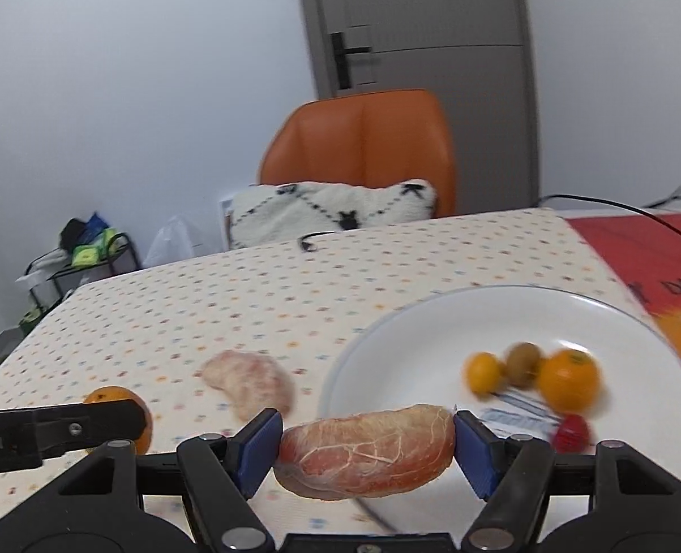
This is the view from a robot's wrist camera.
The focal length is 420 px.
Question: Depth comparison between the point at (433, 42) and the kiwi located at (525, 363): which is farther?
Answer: Farther: the point at (433, 42)

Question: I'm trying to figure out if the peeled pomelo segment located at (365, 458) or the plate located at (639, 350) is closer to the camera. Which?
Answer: The peeled pomelo segment, by the look of it.

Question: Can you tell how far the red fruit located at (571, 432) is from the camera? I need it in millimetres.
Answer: Around 179 millimeters.

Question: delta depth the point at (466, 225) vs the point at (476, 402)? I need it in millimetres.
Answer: Roughly 269 millimeters farther from the camera.

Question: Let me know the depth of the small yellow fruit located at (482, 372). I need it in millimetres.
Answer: That's 238 millimeters.

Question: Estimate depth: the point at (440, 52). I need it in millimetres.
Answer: Approximately 1495 millimeters.

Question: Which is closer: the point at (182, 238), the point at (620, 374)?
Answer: Closer: the point at (620, 374)

